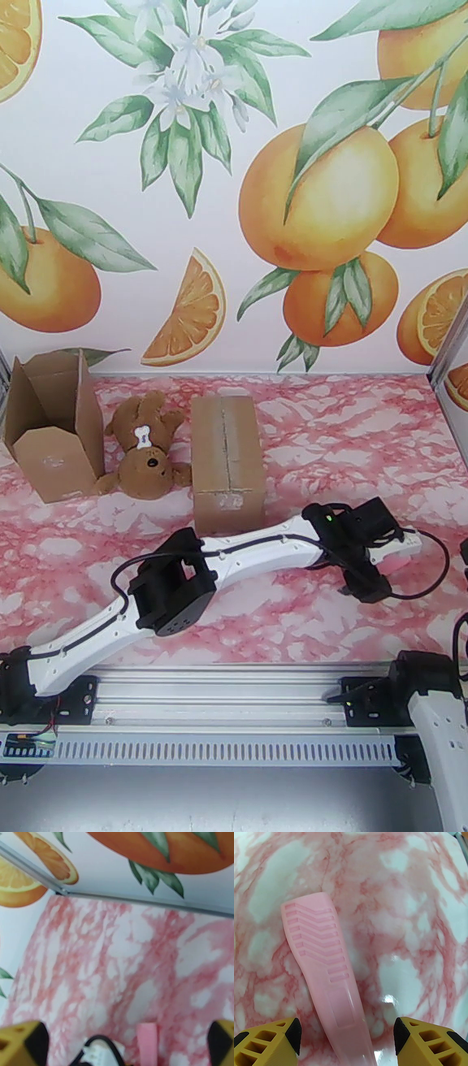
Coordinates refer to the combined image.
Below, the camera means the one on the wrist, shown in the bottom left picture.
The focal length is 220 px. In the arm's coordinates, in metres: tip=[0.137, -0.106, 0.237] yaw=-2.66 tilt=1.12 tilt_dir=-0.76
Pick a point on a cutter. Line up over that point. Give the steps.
Cutter: pixel (147, 1046)
Spot straight below the gripper: (224, 1034)
Gap right in the image ≈ -0.127 m
Gap up in the image ≈ -0.005 m
Image right, in the arm's axes = (cos(yaw), sin(yaw)) = (cos(-2.66), sin(-2.66)) = (-0.886, -0.463)
Image up, in the arm's axes = (-sin(yaw), cos(yaw)) = (0.463, -0.886)
Move = gap right × image right + gap up × image up = -0.127 × (-0.886, -0.463) + (-0.005) × (0.463, -0.886) = (0.110, 0.063) m
Target = tip + move = (0.137, -0.106) + (0.110, 0.063) = (0.247, -0.043) m
Length of the move = √(0.110² + 0.063²) = 0.127 m
Lined up before the move (within 0.02 m)? 0.127 ≥ 0.02, so no
